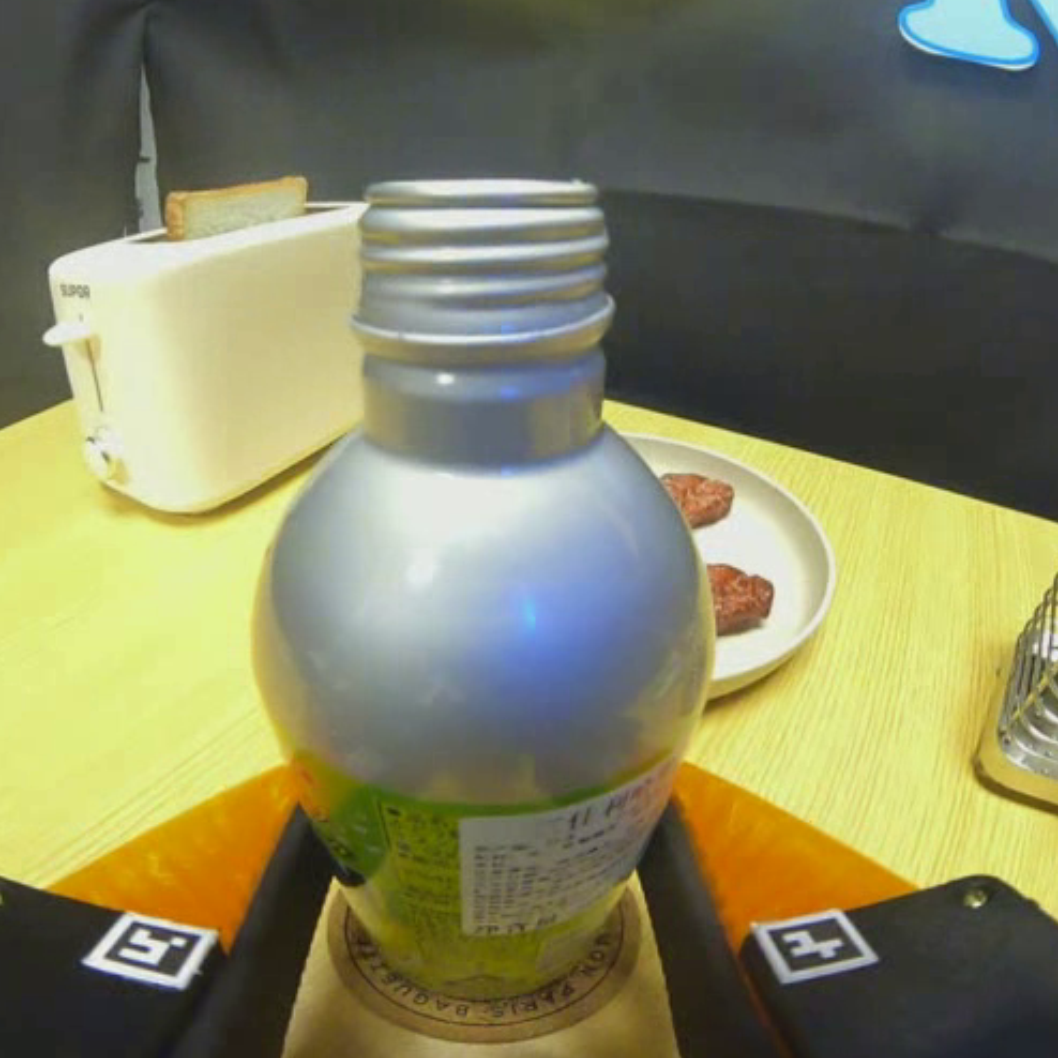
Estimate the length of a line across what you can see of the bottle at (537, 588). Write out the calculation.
True size ≈ 5.4 cm
Edge pixels: (260, 588), (707, 588)
Size in pixels = 707 − 260 = 447 px
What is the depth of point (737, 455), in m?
0.407
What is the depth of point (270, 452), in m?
0.412
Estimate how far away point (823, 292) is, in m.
0.452
